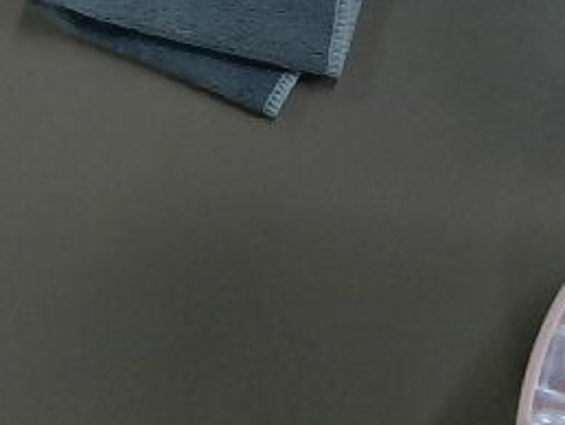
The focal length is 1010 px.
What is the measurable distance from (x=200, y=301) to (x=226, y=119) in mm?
71

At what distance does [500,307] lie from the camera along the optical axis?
37.9 cm

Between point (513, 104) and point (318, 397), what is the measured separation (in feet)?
0.442

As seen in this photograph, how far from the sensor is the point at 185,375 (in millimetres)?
394

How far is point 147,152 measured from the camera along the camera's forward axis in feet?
1.323

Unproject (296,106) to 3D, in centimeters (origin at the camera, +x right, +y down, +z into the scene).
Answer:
(0.6, -4.2, 39.7)

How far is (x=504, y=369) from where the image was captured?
377mm

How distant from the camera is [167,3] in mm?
396

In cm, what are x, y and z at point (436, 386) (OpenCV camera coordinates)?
(5.8, 6.5, 38.0)

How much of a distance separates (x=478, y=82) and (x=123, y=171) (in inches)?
5.64

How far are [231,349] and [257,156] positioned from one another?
75mm

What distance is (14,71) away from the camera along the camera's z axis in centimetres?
41.4

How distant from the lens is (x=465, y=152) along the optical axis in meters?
0.386

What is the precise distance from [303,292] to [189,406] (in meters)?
0.061

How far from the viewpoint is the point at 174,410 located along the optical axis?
1.290ft

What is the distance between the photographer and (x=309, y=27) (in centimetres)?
38.9

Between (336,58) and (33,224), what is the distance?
0.442ft

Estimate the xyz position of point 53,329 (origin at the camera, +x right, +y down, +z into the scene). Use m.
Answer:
(-0.087, 0.045, 0.402)
